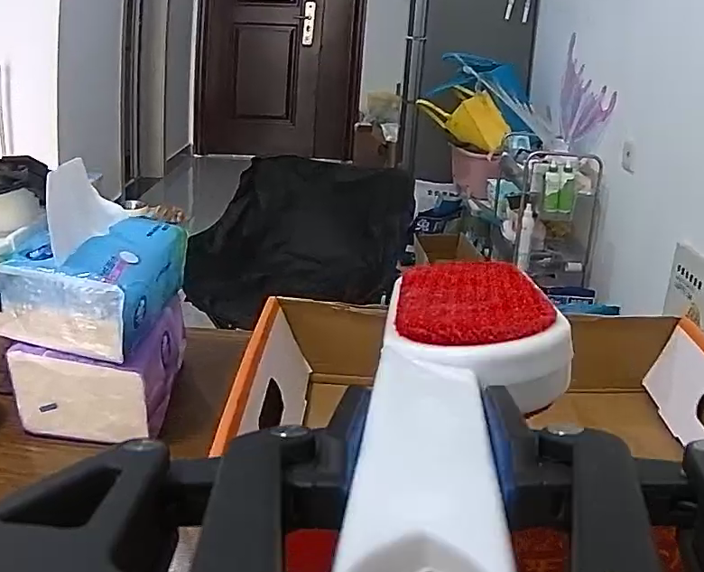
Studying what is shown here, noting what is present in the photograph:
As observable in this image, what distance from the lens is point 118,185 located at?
3.384 meters

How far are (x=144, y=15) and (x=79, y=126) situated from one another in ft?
3.931

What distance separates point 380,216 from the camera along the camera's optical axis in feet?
5.586

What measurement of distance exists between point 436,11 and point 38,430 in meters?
2.761

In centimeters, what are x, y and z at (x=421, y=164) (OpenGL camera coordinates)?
(31.3, 55.7, -305.0)

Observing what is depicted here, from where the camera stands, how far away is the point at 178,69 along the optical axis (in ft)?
13.684

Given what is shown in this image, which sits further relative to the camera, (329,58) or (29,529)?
(329,58)

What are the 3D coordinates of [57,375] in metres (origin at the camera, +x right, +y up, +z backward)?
(-0.194, -0.060, -0.411)

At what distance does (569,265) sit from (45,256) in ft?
6.224

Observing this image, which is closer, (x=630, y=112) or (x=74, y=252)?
(x=74, y=252)

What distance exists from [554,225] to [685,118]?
24.69 inches

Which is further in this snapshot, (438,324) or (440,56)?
(440,56)

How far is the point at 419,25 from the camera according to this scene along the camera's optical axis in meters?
2.835

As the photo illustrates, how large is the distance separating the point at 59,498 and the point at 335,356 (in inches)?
17.32

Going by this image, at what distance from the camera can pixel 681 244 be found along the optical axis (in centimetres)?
146.0

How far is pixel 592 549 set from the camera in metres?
0.068

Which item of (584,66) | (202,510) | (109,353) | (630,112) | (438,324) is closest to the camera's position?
(202,510)

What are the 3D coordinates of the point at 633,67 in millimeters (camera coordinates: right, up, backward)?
(807, 630, -1764)

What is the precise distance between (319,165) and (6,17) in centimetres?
160.1

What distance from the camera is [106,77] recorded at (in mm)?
3032

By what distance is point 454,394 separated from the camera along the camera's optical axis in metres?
0.127

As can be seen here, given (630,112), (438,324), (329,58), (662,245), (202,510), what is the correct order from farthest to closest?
(329,58) → (630,112) → (662,245) → (438,324) → (202,510)

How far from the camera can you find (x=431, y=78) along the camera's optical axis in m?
2.842
